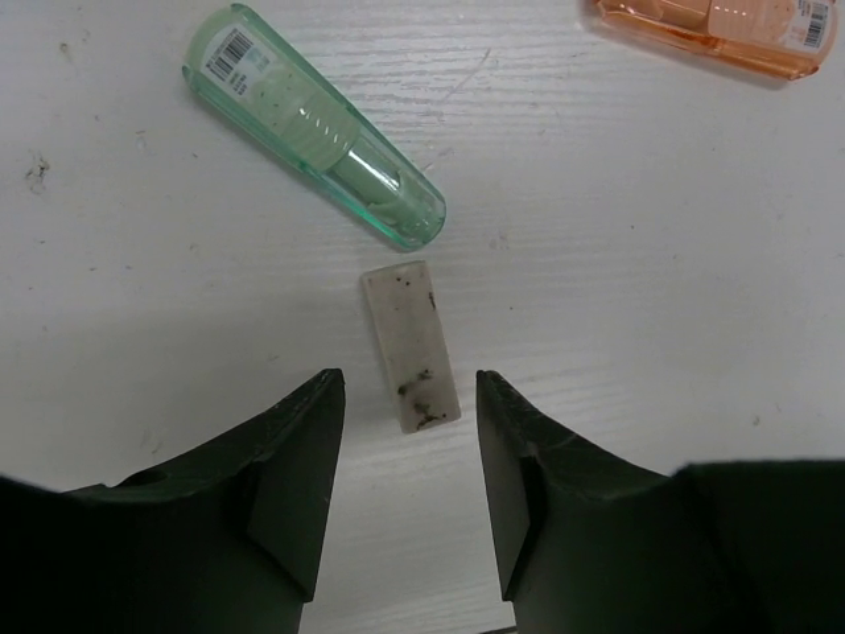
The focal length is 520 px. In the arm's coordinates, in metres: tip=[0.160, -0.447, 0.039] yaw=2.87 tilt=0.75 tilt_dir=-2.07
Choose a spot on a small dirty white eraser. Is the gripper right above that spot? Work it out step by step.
Small dirty white eraser: at (412, 346)
Spot straight below the gripper: (397, 366)
Offset right in the picture ≈ 0.005 m
Offset up in the picture ≈ 0.005 m
Picture right, in the arm's axes = (cos(yaw), sin(yaw)) = (cos(2.87), sin(2.87)) = (-0.963, 0.268)
Picture up, in the arm's axes = (-sin(yaw), cos(yaw)) = (-0.268, -0.963)
Move = offset right × picture right + offset up × picture up = 0.005 × (-0.963, 0.268) + 0.005 × (-0.268, -0.963) = (-0.006, -0.003) m
New position = tip + move = (0.160, -0.447) + (-0.006, -0.003) = (0.154, -0.450) m
Length of the move = √((-0.006)² + (-0.003)²) = 0.007 m
Lined up (within 0.02 m)? 0.007 < 0.02, so yes
